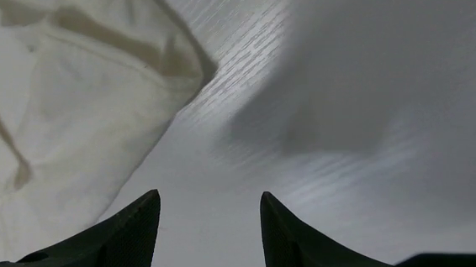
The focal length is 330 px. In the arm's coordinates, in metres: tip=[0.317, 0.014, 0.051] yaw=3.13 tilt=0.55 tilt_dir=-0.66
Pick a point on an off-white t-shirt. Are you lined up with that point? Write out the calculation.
Off-white t-shirt: pixel (45, 83)
Spot straight below the gripper: (238, 163)
Gap right in the picture: about -0.127 m
Gap up in the picture: about 0.027 m
Picture right, in the arm's axes = (cos(yaw), sin(yaw)) = (cos(3.13), sin(3.13)) = (-1.000, 0.012)
Picture up, in the arm's axes = (-sin(yaw), cos(yaw)) = (-0.012, -1.000)
Move = gap right * picture right + gap up * picture up = -0.127 * (-1.000, 0.012) + 0.027 * (-0.012, -1.000) = (0.127, -0.029) m
Goal = tip + move = (0.317, 0.014) + (0.127, -0.029) = (0.444, -0.015) m
Length of the move = sqrt(0.127^2 + (-0.029)^2) = 0.130 m
Lined up (within 0.02 m)? 0.130 >= 0.02, so no
